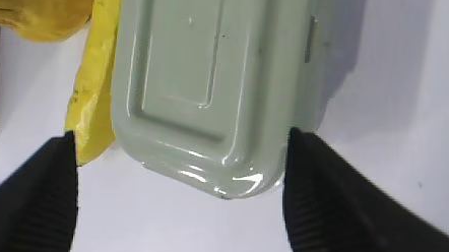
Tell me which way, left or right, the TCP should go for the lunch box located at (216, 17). To center on the lunch box located at (216, 17), the arm must translate right.
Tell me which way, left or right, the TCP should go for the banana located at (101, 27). To center on the banana located at (101, 27), the arm must translate left.
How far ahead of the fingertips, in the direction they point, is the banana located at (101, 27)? Depth-wise, along the approach, the banana located at (101, 27) lies in front of the fingers by 7.0in.
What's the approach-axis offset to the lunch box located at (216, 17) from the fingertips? The axial distance from the jaws to the lunch box located at (216, 17) is 4.0in.
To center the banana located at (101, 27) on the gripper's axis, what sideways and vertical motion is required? Aligning the claw with the banana located at (101, 27) in the tool frame takes 1.7in left and 1.2in down.
